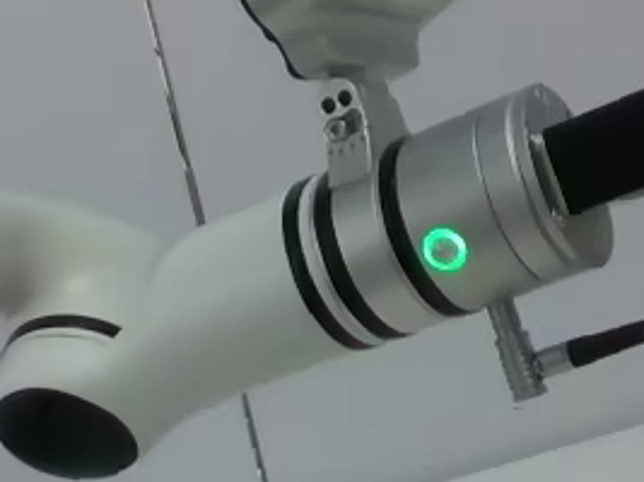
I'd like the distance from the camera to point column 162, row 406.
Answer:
502 millimetres
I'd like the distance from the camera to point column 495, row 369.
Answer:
853 millimetres
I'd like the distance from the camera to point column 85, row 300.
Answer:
507 millimetres
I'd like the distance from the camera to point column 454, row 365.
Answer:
848 millimetres
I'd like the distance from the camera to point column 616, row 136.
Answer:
434 millimetres
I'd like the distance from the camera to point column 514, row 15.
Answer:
848 millimetres
